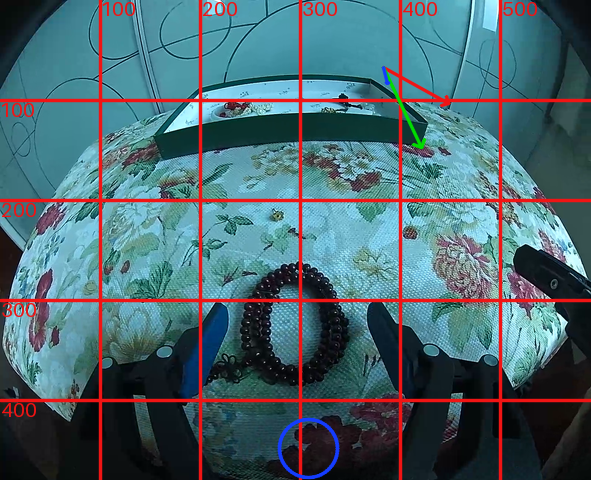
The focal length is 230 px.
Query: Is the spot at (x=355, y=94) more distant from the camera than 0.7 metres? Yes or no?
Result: No.
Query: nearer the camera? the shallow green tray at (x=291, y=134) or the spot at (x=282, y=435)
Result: The spot at (x=282, y=435) is closer.
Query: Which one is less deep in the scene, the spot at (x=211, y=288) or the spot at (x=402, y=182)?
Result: The spot at (x=211, y=288) is closer to the camera.
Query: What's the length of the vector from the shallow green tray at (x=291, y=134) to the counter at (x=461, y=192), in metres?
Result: About 0.199 metres.
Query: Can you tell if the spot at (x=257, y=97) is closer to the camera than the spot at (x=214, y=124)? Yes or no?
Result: No.
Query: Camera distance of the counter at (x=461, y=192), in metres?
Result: The camera is 0.195 metres from the counter at (x=461, y=192).
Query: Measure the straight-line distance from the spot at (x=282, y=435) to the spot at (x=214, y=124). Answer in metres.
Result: Estimated: 0.269 metres.
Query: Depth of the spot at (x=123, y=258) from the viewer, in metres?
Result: Approximately 0.151 metres.
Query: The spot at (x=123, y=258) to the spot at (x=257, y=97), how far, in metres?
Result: The distance is about 0.342 metres.
